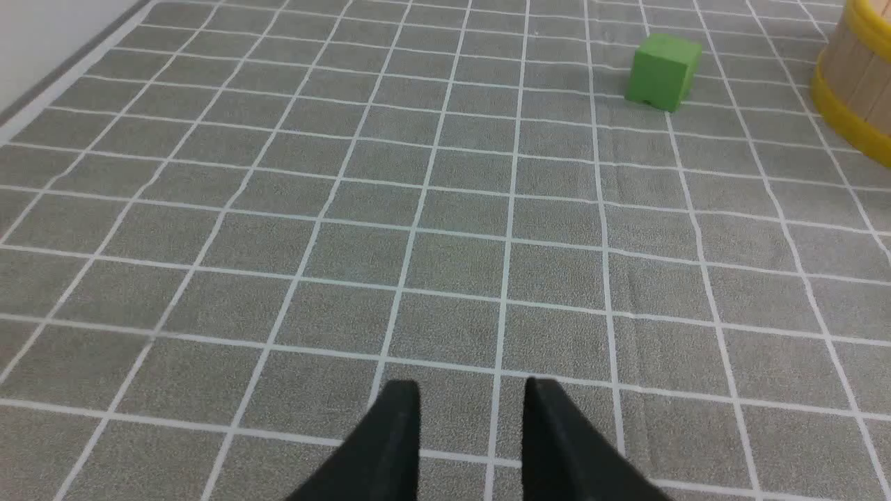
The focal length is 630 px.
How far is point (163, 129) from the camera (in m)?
0.372
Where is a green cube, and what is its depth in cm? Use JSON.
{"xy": [666, 54], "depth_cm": 39.3}
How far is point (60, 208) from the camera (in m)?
0.317
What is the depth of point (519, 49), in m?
0.472
